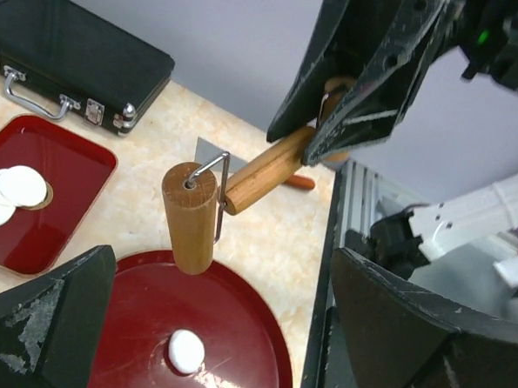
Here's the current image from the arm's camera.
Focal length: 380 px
Compared to the red plate at [22, 245], is the wooden roller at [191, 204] more to the left or to the right in this photo?
Answer:
right
would the wooden roller travel farther from the camera or closer to it on its way to the red plate at [22, 245]?
Answer:
farther
Which horizontal direction in the frame should the gripper slide to get away from the dough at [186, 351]?
Answer:
right
Considering only the image's vertical axis, to reach the dough, which way does the wooden roller need to move?
Answer:
down
